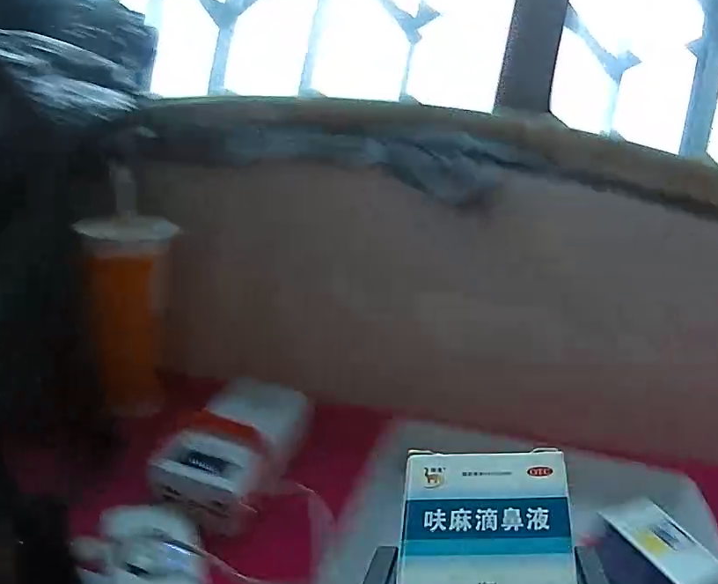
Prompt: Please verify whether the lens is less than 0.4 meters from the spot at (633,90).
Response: no

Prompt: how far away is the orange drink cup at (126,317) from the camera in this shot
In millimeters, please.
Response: about 435 millimeters

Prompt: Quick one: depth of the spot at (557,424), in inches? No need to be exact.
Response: about 19 inches

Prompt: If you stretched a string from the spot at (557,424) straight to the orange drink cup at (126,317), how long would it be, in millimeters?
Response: about 414 millimeters

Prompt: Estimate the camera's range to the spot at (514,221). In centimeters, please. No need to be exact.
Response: about 46 centimeters

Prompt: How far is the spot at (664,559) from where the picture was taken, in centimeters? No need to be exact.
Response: about 25 centimeters

